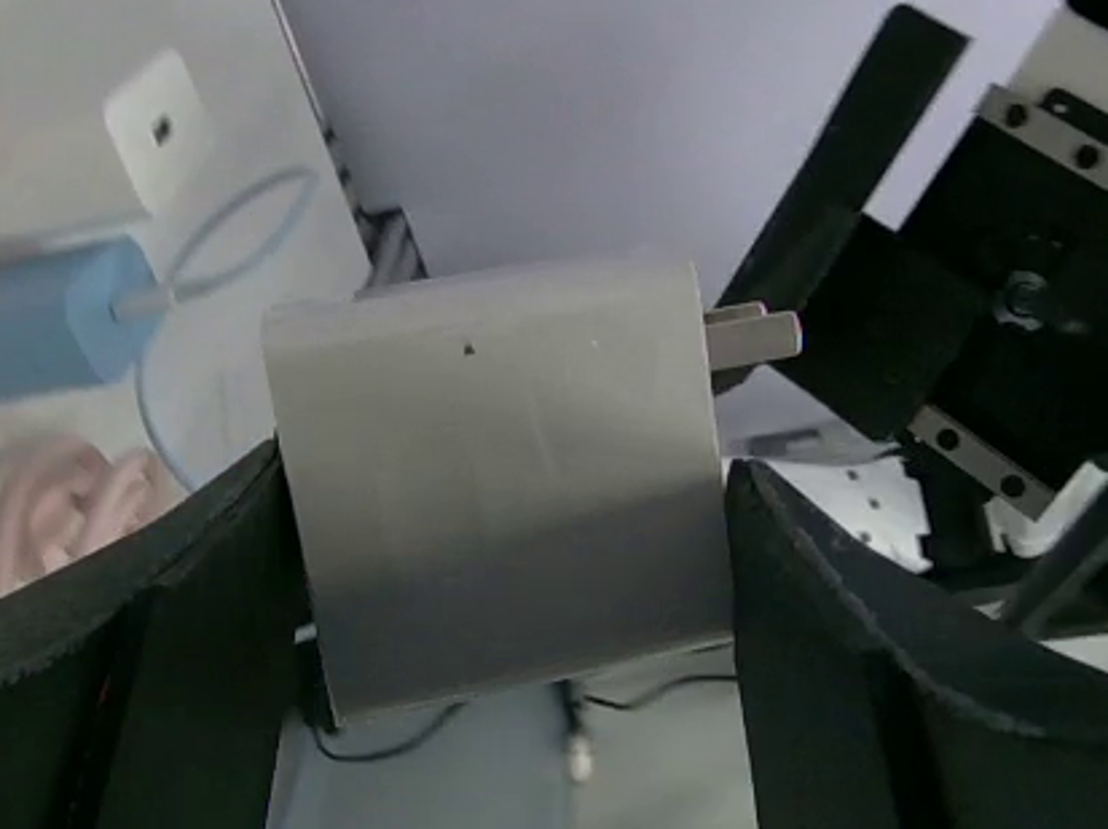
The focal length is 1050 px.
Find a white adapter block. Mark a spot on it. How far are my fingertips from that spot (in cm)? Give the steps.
Where the fingertips would meet: at (525, 472), depth ~ 14.9 cm
White adapter block: at (494, 382), depth ~ 13.1 cm
Ahead = object depth - fingertip depth = 13.1 - 14.9 = -1.8 cm
Right of the fingertips ~ -0.3 cm
Down from the fingertips ~ -1.3 cm
Distance = sqrt(ahead**2 + right**2 + down**2) = sqrt((-1.8)**2 + (-0.3)**2 + (-1.3)**2) = 2.2 cm
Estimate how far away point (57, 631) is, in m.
0.081
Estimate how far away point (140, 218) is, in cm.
26.5
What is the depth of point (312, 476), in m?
0.129
